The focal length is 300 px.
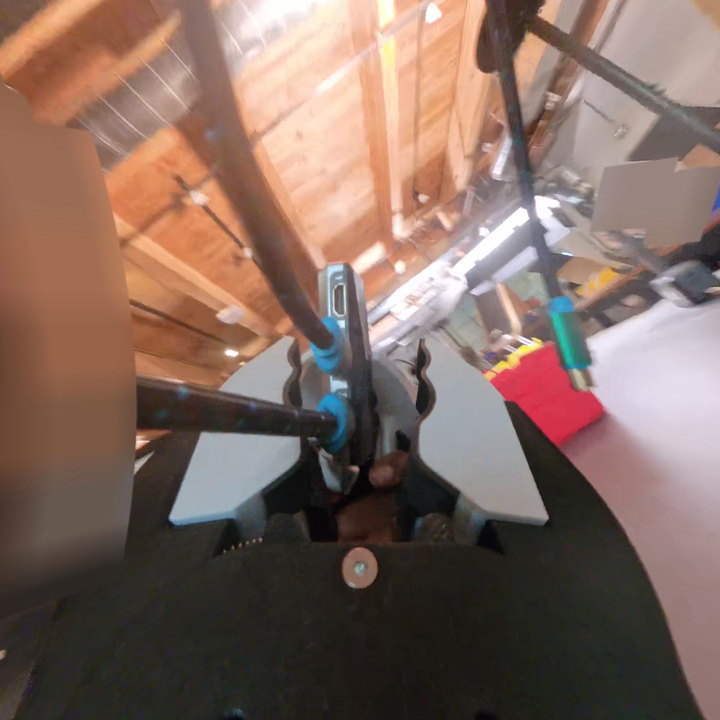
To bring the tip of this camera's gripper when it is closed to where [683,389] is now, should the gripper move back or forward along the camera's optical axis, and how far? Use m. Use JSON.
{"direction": "forward", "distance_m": 0.153}

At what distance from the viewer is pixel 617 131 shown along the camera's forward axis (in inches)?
161.30

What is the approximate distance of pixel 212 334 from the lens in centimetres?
432.9

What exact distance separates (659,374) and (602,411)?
0.250 ft

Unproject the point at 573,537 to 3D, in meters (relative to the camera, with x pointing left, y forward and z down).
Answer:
(-0.041, 0.058, 0.034)

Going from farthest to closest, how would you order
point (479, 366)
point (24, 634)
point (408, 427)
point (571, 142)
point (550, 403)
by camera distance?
point (571, 142), point (479, 366), point (550, 403), point (24, 634), point (408, 427)

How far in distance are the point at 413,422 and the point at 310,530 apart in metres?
0.076

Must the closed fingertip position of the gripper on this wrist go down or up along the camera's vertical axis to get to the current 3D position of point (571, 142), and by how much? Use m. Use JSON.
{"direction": "up", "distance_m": 3.374}

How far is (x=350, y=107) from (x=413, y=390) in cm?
366.0

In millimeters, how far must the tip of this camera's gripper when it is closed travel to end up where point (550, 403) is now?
348

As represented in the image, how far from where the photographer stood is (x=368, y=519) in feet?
0.565

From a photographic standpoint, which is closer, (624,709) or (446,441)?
(624,709)

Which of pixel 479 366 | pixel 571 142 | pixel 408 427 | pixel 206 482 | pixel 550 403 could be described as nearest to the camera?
pixel 206 482

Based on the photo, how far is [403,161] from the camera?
394.3 centimetres

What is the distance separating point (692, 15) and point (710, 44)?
335 mm

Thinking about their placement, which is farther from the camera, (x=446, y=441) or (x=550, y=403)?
(x=550, y=403)

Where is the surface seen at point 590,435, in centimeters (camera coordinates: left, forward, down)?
(-26.6, 34.9, 8.7)

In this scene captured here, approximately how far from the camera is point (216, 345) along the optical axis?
15.056ft

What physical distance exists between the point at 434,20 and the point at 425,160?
1.738 metres

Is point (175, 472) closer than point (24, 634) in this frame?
Yes

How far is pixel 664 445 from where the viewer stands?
246 mm

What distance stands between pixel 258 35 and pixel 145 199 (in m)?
1.603

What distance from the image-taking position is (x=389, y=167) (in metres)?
3.346

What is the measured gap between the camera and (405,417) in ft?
0.530

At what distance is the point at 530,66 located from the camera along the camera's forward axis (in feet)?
9.442

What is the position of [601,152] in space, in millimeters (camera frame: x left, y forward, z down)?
(-3545, 4437, -3049)

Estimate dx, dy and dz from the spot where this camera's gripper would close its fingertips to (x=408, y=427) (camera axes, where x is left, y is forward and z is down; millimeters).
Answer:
(-27, 20, 45)
